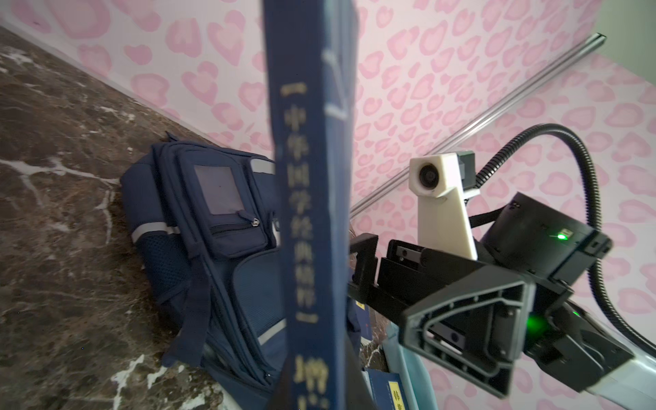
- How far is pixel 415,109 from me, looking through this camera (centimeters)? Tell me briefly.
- The distance between the lens and pixel 415,109 is 69.9 centimeters.
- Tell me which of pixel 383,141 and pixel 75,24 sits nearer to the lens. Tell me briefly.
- Comparing pixel 383,141 with pixel 75,24, the nearer to the camera is pixel 75,24.
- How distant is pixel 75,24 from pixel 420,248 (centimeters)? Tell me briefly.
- The estimated distance from pixel 75,24 to pixel 420,248 is 55.1 centimeters.
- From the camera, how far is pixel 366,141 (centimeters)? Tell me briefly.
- Pixel 366,141 has a depth from the camera of 73.6 centimeters.
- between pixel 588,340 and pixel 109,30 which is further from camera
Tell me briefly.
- Of pixel 588,340 and pixel 109,30, the camera is farther from pixel 109,30.
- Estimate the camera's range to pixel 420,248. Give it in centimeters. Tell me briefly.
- Along the camera's viewing axis, pixel 420,248 is 21.2 centimeters out.
